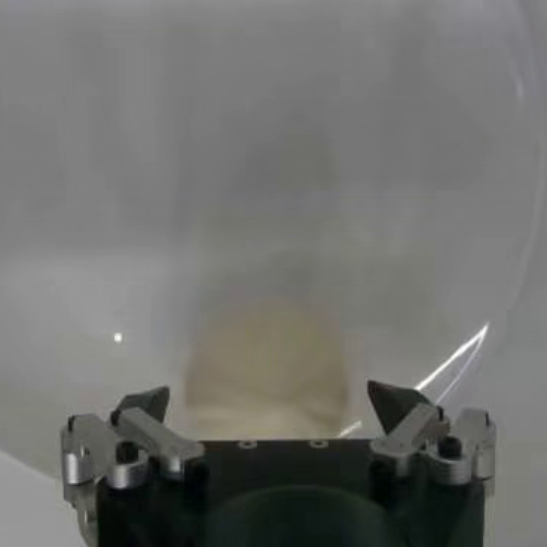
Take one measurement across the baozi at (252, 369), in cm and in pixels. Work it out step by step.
Actual span ≈ 8.3 cm
Edges: (187, 372), (347, 367)
Span in pixels = √((347 − 187)² + (372 − 367)²) = 160 px
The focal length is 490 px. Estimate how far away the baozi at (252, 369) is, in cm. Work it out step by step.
Distance = focal length × actual span ÷ span in pixels = 490 × 8.3 ÷ 160 = 25.4 cm
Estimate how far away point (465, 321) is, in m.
0.256
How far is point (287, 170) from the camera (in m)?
0.235
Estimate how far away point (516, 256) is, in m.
0.252
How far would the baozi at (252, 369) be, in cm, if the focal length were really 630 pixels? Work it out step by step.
Distance = focal length × actual span ÷ span in pixels = 630 × 8.3 ÷ 160 = 32.7 cm
